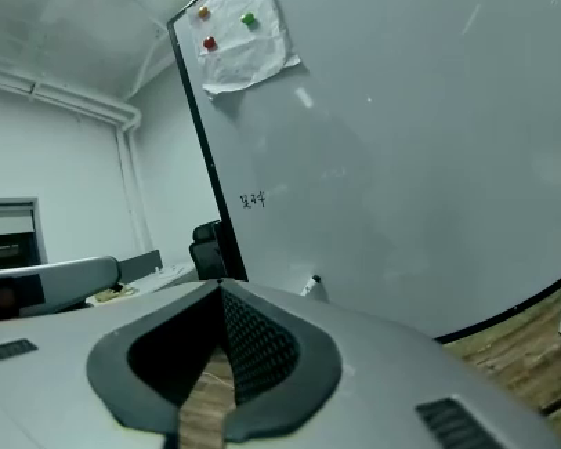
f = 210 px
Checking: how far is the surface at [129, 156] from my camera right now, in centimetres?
around 225.7 centimetres
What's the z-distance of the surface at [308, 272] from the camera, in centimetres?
around 38.2 centimetres
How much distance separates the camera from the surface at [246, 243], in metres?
around 0.405 metres
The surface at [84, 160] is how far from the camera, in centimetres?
around 163.9 centimetres
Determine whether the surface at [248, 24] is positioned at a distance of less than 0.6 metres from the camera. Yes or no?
yes
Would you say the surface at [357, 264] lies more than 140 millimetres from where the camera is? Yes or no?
yes
